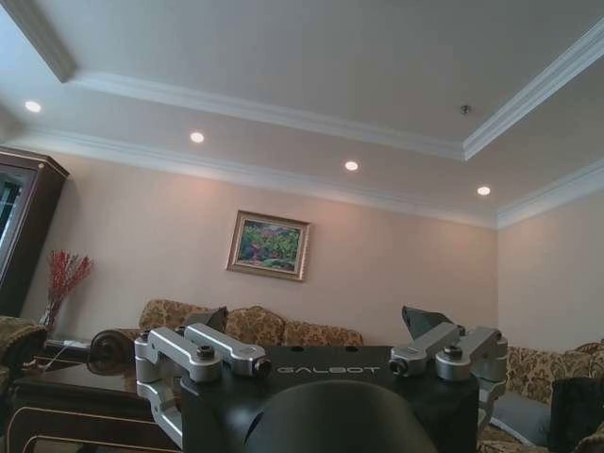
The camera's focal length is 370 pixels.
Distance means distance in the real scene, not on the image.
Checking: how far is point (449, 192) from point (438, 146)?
0.86 metres
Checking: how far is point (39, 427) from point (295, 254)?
2.63 metres
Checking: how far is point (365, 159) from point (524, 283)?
2.00 metres
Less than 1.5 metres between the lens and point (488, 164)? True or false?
false
